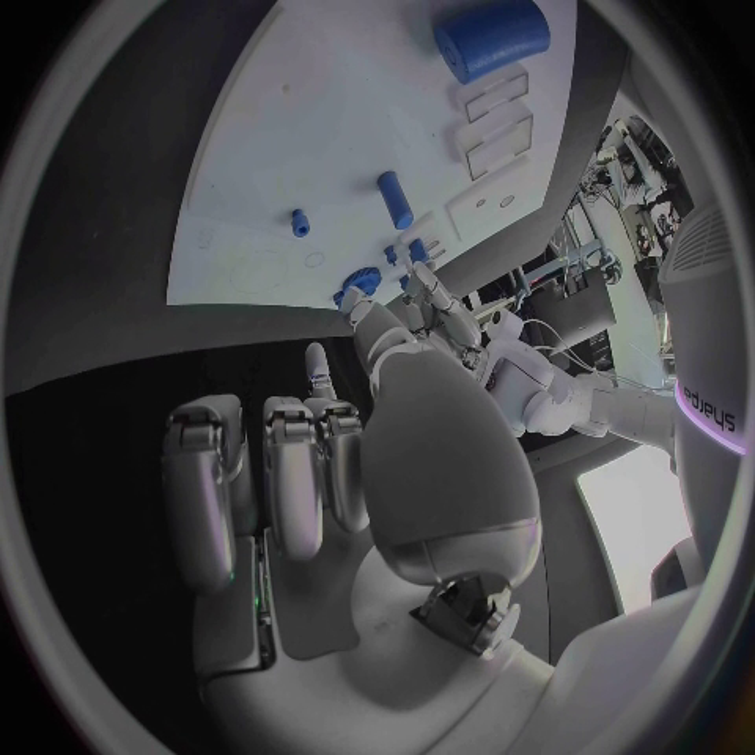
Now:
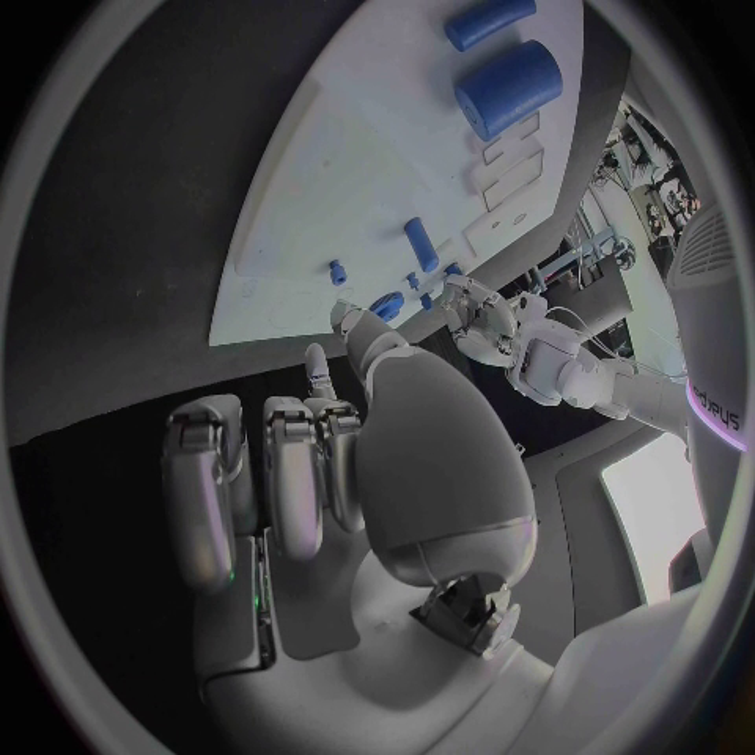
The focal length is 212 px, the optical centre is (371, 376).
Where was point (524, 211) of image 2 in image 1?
[511, 194]
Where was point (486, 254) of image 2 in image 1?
[470, 239]
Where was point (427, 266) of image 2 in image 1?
[399, 221]
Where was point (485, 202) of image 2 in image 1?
[469, 169]
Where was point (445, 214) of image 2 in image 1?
[426, 180]
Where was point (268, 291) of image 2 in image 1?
[227, 244]
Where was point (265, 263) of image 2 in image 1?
[219, 202]
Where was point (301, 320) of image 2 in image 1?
[266, 285]
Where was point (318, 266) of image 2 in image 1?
[280, 214]
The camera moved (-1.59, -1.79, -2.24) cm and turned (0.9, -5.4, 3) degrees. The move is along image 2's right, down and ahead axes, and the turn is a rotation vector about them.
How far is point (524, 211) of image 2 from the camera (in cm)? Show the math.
In image 1: (511, 194)
Lens distortion: too large to triangulate
Estimated depth ≈ 20.9 cm
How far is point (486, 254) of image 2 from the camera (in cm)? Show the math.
In image 1: (470, 239)
Lens distortion: too large to triangulate
Estimated depth ≈ 31.0 cm
